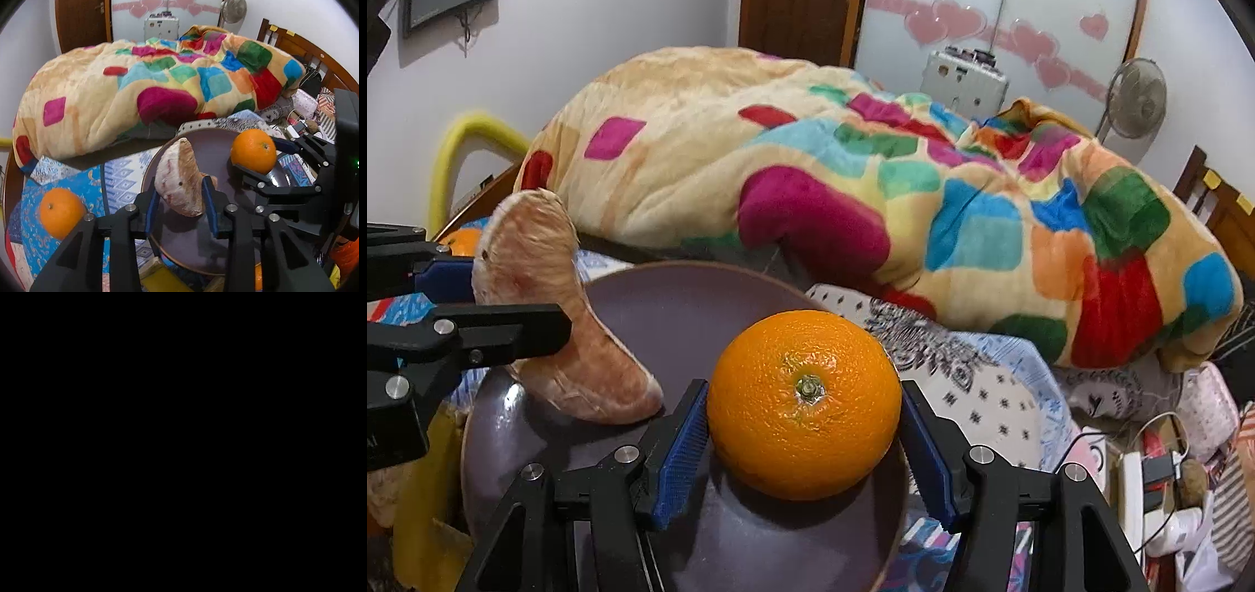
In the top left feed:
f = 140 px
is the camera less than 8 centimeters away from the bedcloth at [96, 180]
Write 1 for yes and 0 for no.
0
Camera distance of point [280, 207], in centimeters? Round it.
9 centimeters
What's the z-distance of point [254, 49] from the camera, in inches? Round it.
17 inches
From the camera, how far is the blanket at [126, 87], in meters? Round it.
0.30 meters
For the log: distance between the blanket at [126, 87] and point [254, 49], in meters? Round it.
0.53 meters
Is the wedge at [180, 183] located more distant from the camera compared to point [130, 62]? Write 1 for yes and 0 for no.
0
